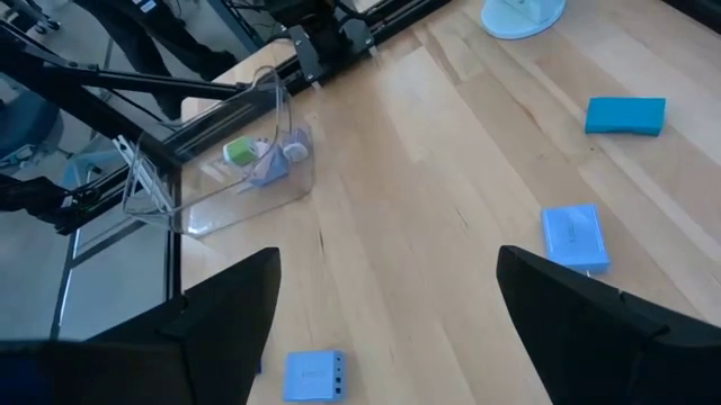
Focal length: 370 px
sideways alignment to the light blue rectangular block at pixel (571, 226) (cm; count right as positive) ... 18
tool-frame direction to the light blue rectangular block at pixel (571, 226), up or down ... down
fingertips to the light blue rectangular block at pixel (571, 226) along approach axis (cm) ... 20
